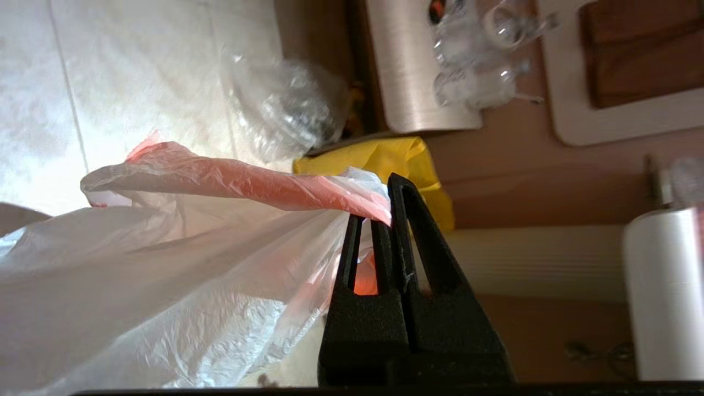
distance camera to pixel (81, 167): 0.643 meters
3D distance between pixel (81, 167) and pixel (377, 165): 0.558 meters
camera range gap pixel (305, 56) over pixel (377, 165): 0.300 meters
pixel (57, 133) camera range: 0.623 meters
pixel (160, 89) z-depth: 0.766 meters
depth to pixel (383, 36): 0.723 meters
